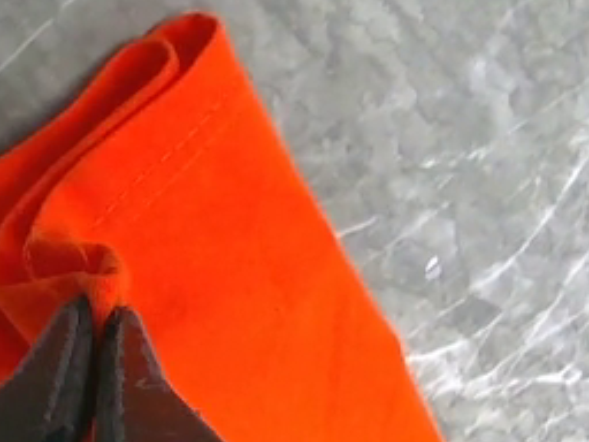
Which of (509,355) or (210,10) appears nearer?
(210,10)

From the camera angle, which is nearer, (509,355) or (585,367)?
(509,355)

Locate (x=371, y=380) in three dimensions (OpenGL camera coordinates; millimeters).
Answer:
(21, -46, -265)

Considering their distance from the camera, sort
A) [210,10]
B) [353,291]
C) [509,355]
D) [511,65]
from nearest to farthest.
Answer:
[210,10] < [353,291] < [511,65] < [509,355]

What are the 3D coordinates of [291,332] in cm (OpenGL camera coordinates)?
(-0.2, -2.9, -23.7)

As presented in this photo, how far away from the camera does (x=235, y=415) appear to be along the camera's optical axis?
232mm

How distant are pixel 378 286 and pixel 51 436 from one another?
18.5 centimetres

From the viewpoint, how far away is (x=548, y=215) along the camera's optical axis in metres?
0.306

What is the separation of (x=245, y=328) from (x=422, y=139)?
74mm

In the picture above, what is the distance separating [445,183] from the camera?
0.883 ft

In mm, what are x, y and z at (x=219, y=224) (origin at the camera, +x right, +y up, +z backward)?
(-18, -1, -213)

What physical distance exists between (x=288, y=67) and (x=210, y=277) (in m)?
0.054

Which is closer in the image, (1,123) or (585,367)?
(1,123)

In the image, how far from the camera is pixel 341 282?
0.244 metres

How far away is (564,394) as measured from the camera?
353 millimetres

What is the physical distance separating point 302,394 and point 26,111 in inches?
4.39

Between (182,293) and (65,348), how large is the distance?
0.096m

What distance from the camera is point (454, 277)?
0.943 ft

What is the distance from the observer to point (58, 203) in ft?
0.595

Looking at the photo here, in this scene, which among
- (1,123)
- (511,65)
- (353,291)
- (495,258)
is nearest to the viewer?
(1,123)

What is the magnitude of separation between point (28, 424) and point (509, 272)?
0.768 feet

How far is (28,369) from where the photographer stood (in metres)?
0.108

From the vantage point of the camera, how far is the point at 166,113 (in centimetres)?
19.4
